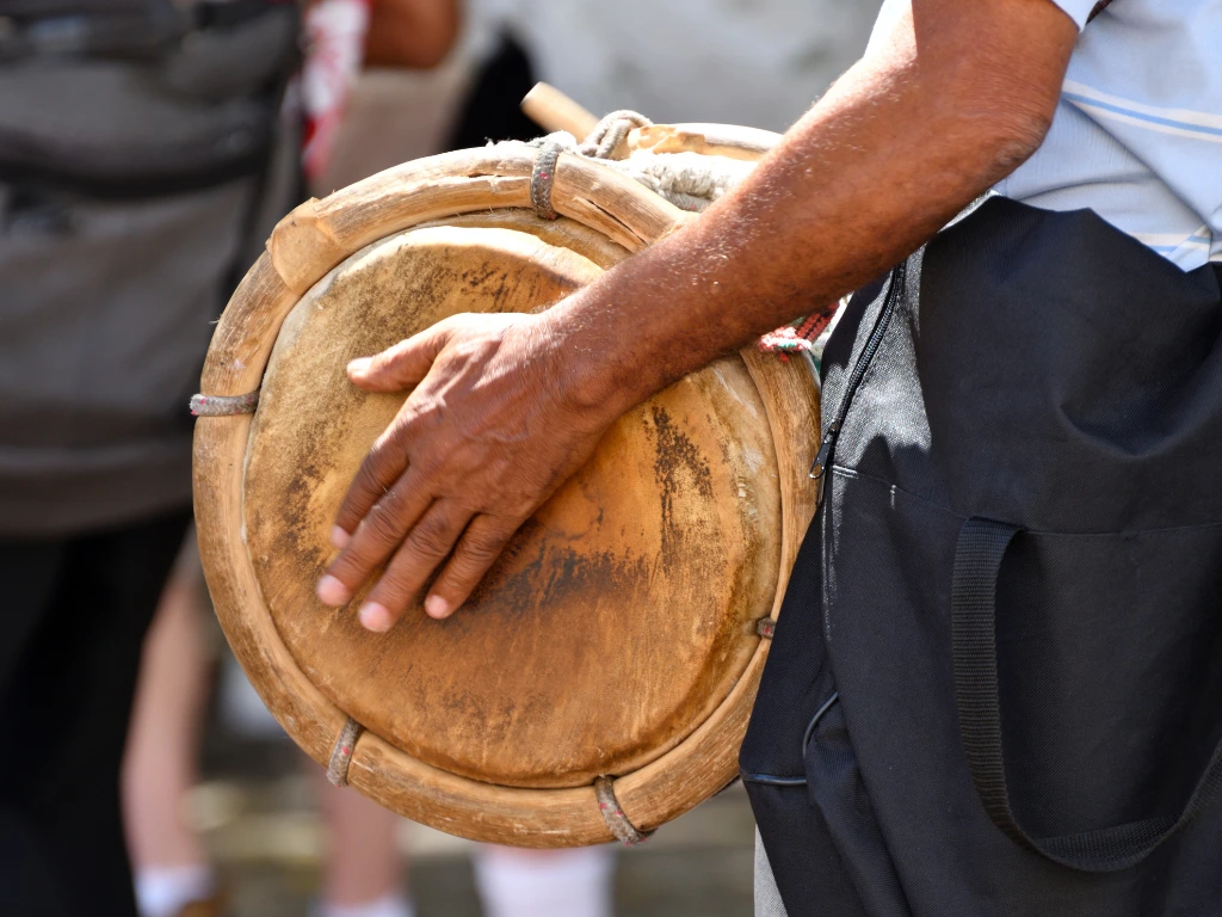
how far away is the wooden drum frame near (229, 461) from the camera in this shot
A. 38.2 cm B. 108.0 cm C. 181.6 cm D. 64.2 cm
B.
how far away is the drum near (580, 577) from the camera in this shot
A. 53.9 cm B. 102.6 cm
B.
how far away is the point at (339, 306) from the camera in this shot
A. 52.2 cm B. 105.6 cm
B.
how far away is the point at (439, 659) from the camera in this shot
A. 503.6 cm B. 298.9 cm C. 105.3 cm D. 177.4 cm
C.
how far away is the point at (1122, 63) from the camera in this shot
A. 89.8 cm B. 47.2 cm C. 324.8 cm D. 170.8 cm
A.
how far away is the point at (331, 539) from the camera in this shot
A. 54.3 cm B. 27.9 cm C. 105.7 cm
C.
